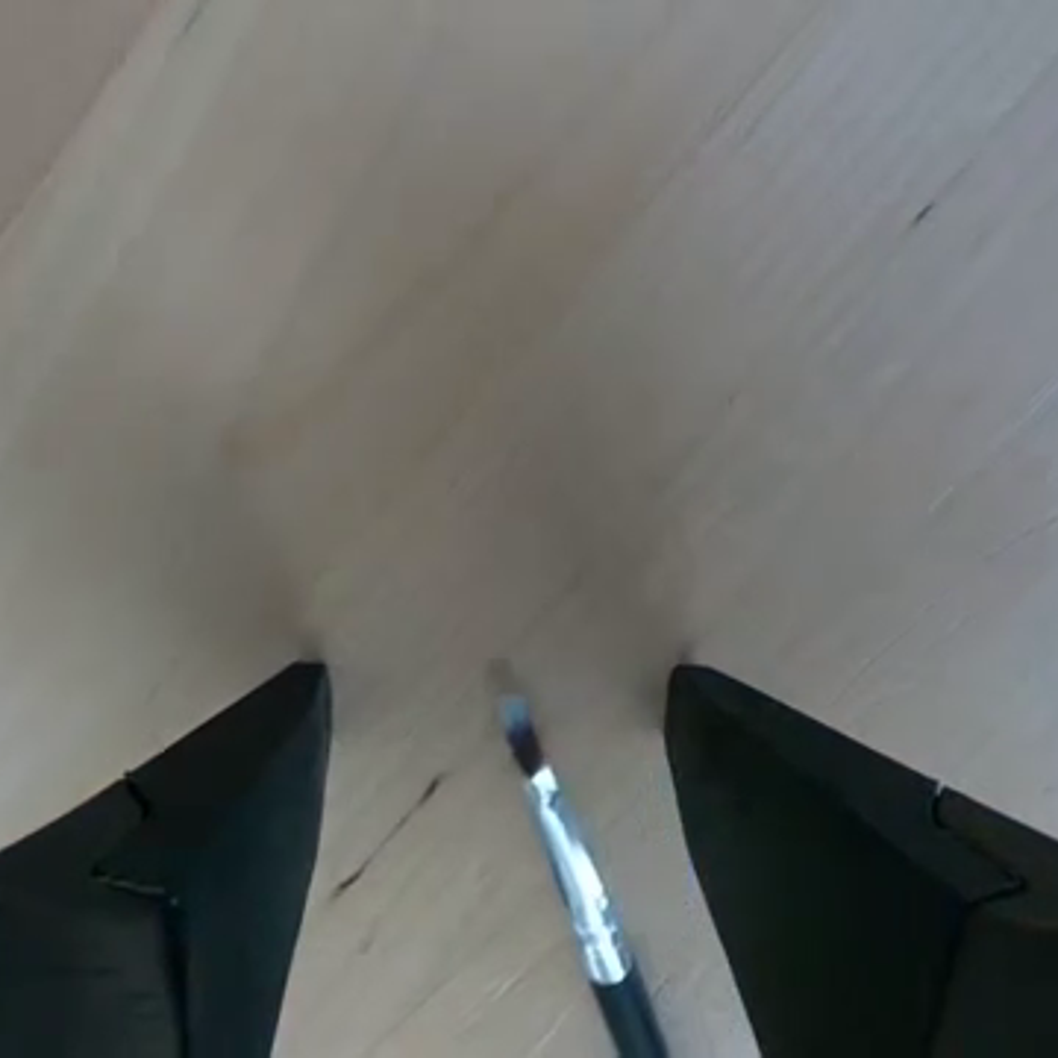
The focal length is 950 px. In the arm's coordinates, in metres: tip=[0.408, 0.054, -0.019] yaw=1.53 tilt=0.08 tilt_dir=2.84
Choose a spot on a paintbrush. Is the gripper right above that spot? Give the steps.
Paintbrush: at (612, 968)
Where the gripper would land: (496, 703)
Error right in the image: about 0.012 m
Error up in the image: about -0.027 m
Image right, in the arm's axes = (cos(yaw), sin(yaw)) = (cos(1.53), sin(1.53)) = (0.041, 0.999)
Image up, in the arm's axes = (-sin(yaw), cos(yaw)) = (-0.999, 0.041)
Move = error right * image right + error up * image up = 0.012 * (0.041, 0.999) + (-0.027) * (-0.999, 0.041) = (0.027, 0.011) m
Goal = tip + move = (0.408, 0.054) + (0.027, 0.011) = (0.435, 0.065) m
Distance to move = sqrt(0.027^2 + 0.011^2) = 0.029 m
Lined up (within 0.02 m)? 0.029 >= 0.02, so no
